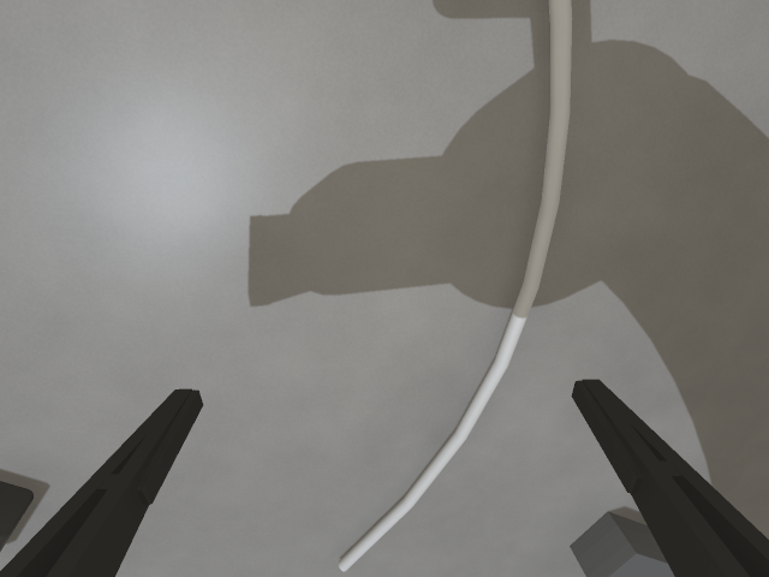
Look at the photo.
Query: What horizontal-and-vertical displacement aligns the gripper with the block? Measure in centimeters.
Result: right by 11.6 centimetres, down by 14.0 centimetres
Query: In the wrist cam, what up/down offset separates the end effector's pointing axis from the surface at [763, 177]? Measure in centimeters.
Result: up by 3.7 centimetres
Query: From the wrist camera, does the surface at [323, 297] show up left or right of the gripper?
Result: left
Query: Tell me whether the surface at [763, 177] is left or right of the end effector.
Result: right
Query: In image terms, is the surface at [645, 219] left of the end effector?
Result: no
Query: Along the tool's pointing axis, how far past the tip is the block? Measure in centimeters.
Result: 4.1 centimetres
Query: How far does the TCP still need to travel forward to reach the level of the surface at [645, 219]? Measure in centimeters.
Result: 5.9 centimetres
